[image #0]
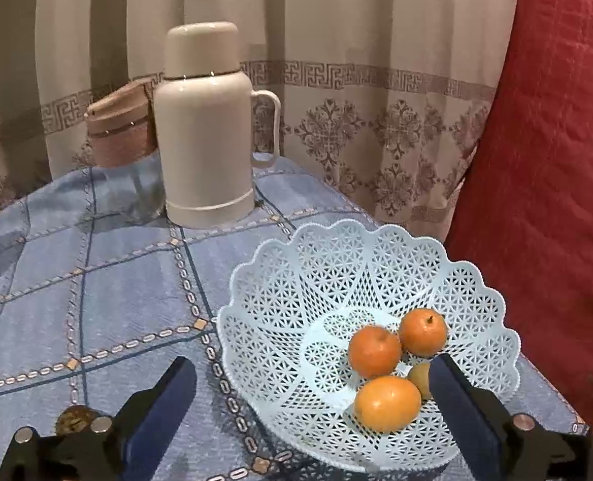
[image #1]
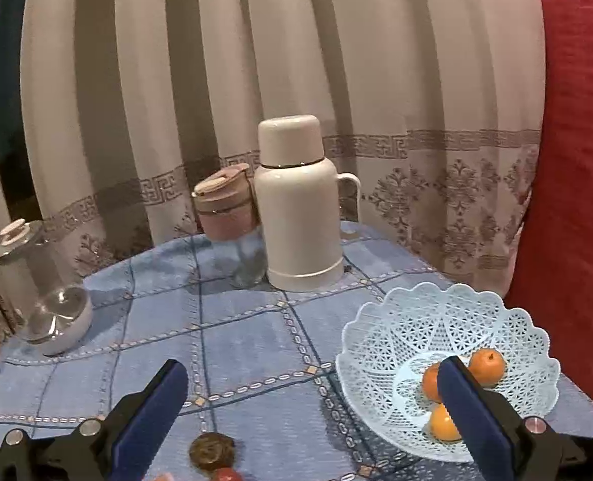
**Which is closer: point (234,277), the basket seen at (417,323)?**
The basket seen at (417,323)

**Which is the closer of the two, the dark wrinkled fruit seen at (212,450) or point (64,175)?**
The dark wrinkled fruit seen at (212,450)

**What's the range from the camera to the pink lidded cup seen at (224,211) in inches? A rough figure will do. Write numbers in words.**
Seventeen inches

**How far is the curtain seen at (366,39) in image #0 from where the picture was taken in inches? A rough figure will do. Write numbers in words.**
Twenty-three inches

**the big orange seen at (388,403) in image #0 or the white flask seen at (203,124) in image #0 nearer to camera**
The big orange

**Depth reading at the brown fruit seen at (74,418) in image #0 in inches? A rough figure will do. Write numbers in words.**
Six inches

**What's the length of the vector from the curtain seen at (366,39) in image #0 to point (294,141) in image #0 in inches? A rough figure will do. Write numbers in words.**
Eleven inches

